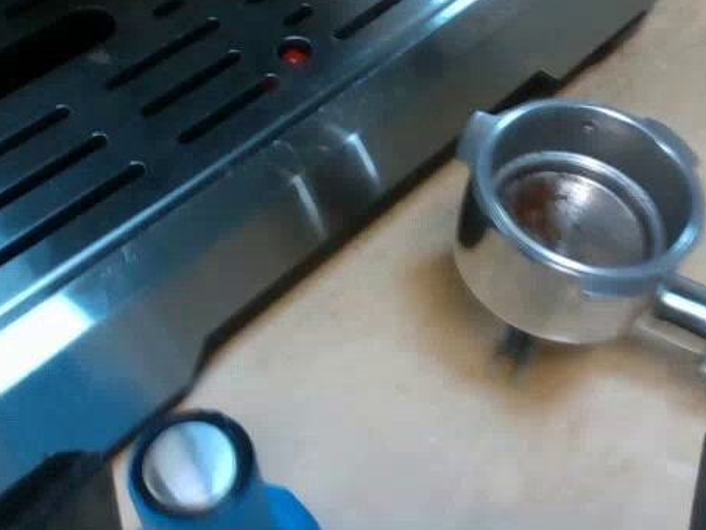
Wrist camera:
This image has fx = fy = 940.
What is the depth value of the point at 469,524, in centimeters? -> It's roughly 24.6 cm from the lens.
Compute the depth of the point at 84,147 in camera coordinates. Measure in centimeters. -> Looks like 25.8 cm.
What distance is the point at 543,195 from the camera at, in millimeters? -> The point at 543,195 sits about 258 mm away.
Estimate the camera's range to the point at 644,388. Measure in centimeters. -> It's roughly 27.3 cm from the lens.
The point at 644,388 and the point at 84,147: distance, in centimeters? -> roughly 17.1 cm
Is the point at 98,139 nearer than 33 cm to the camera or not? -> yes
